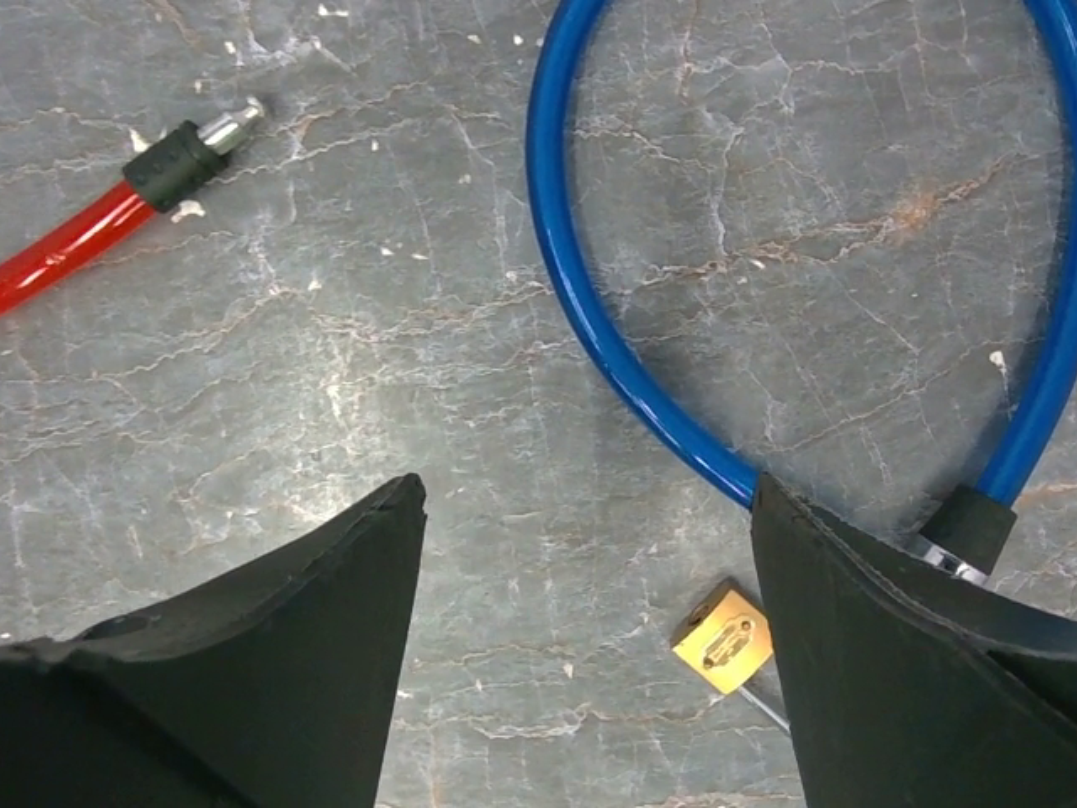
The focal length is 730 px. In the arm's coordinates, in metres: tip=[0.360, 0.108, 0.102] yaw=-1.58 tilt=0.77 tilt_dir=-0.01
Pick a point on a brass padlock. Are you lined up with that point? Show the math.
Brass padlock: at (724, 632)
Where the gripper would land if lowered straight down: (592, 426)
Gap right in the picture ≈ 0.044 m
Gap up in the picture ≈ -0.068 m
Picture right, in the arm's axes = (cos(yaw), sin(yaw)) = (cos(-1.58), sin(-1.58)) = (-0.009, -1.000)
Picture up, in the arm's axes = (-sin(yaw), cos(yaw)) = (1.000, -0.009)
Move = gap right × picture right + gap up × picture up = 0.044 × (-0.009, -1.000) + (-0.068) × (1.000, -0.009) = (-0.068, -0.043) m
New position = tip + move = (0.360, 0.108) + (-0.068, -0.043) = (0.292, 0.065) m
Length of the move = √((-0.068)² + (-0.043)²) = 0.080 m
Lined up (within 0.02 m)? 0.080 ≥ 0.02, so no
